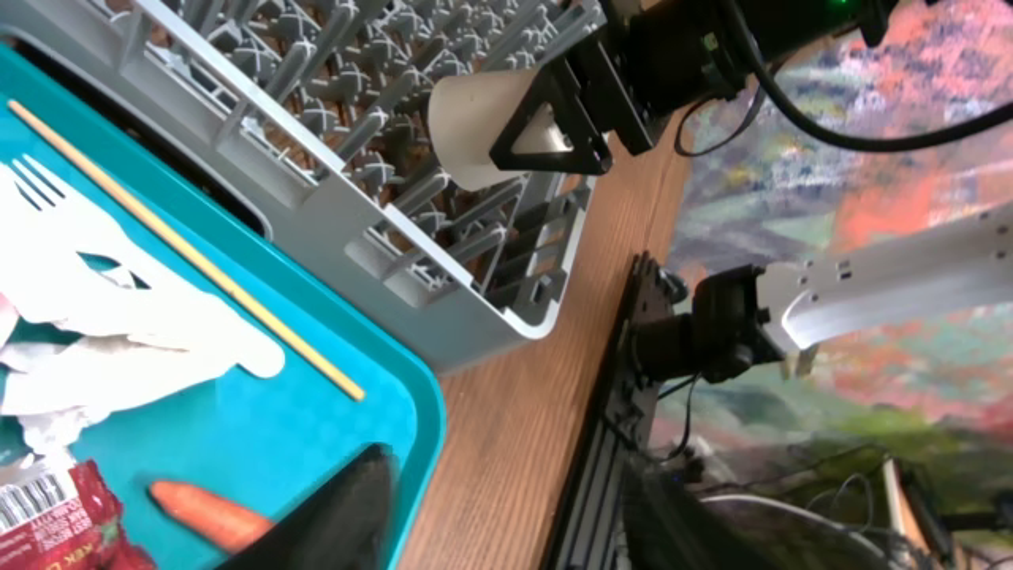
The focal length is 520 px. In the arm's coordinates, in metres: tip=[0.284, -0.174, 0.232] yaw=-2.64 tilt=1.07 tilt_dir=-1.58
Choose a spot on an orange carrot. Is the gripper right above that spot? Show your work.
Orange carrot: pixel (223, 521)
Going straight down, the gripper lands at: (195, 491)
Offset right in the picture ~ 0.015 m
Offset up in the picture ~ -0.014 m
Picture right, in the arm's axes = (cos(yaw), sin(yaw)) = (cos(-2.64), sin(-2.64)) = (-0.877, -0.481)
Picture up, in the arm's axes = (-sin(yaw), cos(yaw)) = (0.481, -0.877)
Move = offset right * picture right + offset up * picture up = 0.015 * (-0.877, -0.481) + (-0.014) * (0.481, -0.877) = (-0.020, 0.005) m
Goal = tip + move = (0.284, -0.174) + (-0.020, 0.005) = (0.264, -0.169) m
Length of the move = sqrt((-0.020)**2 + 0.005**2) = 0.021 m
Lined up (within 0.02 m)? 0.021 >= 0.02, so no
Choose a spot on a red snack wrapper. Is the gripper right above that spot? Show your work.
Red snack wrapper: pixel (60, 509)
Going straight down, the gripper lands at: (195, 491)
Offset right in the picture ~ -0.050 m
Offset up in the picture ~ -0.009 m
Picture right, in the arm's axes = (cos(yaw), sin(yaw)) = (cos(-2.64), sin(-2.64)) = (-0.877, -0.481)
Picture up, in the arm's axes = (-sin(yaw), cos(yaw)) = (0.481, -0.877)
Move = offset right * picture right + offset up * picture up = -0.050 * (-0.877, -0.481) + (-0.009) * (0.481, -0.877) = (0.040, 0.032) m
Goal = tip + move = (0.284, -0.174) + (0.040, 0.032) = (0.324, -0.142) m
Length of the move = sqrt(0.040**2 + 0.032**2) = 0.051 m
Lined up (within 0.02 m)? 0.051 >= 0.02, so no
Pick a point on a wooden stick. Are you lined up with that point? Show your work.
Wooden stick: pixel (121, 195)
Going straight down, the gripper lands at: (195, 491)
Offset right in the picture ~ -0.068 m
Offset up in the picture ~ 0.146 m
Picture right, in the arm's axes = (cos(yaw), sin(yaw)) = (cos(-2.64), sin(-2.64)) = (-0.877, -0.481)
Picture up, in the arm's axes = (-sin(yaw), cos(yaw)) = (0.481, -0.877)
Move = offset right * picture right + offset up * picture up = -0.068 * (-0.877, -0.481) + 0.146 * (0.481, -0.877) = (0.130, -0.095) m
Goal = tip + move = (0.284, -0.174) + (0.130, -0.095) = (0.414, -0.269) m
Length of the move = sqrt(0.130**2 + (-0.095)**2) = 0.161 m
Lined up (within 0.02 m)? 0.161 >= 0.02, so no
